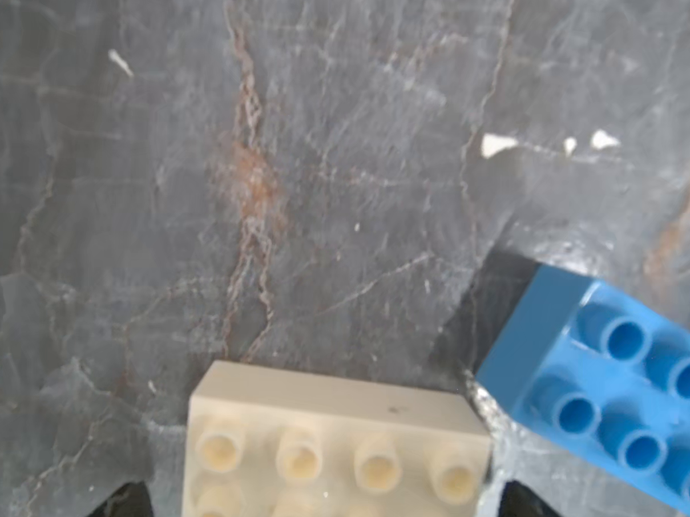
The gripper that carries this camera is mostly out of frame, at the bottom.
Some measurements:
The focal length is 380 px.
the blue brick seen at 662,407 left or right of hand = right
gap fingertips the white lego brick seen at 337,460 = 2.3 centimeters
